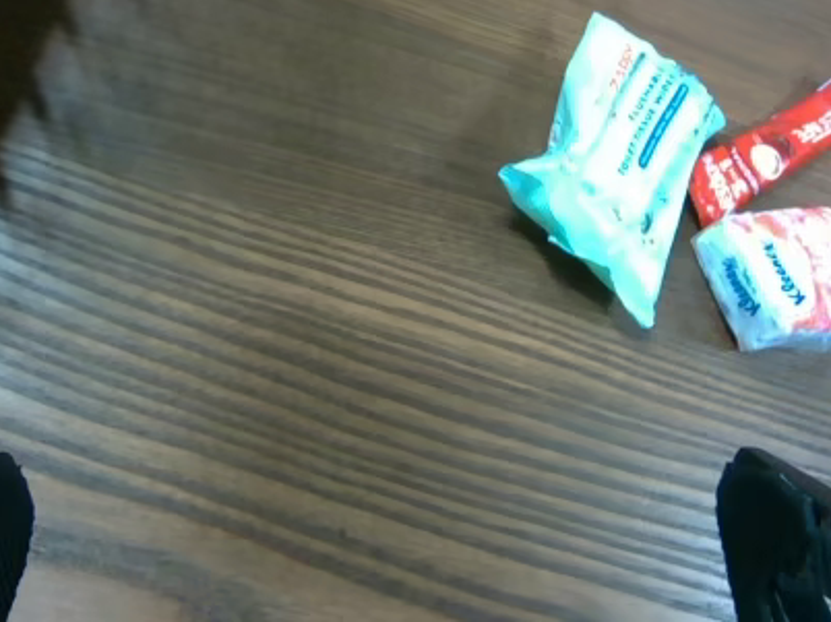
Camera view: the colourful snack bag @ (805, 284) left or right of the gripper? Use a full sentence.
To line up with the colourful snack bag @ (805, 284), the gripper must shift right.
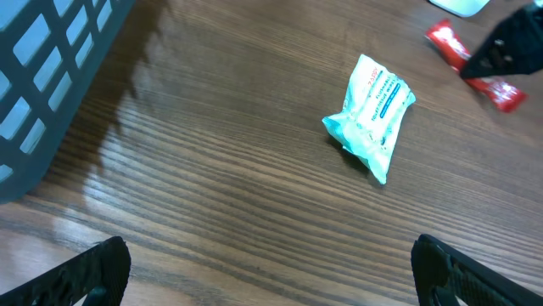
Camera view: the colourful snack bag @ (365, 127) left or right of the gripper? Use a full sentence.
To line up with the colourful snack bag @ (365, 127), the gripper must shift right.
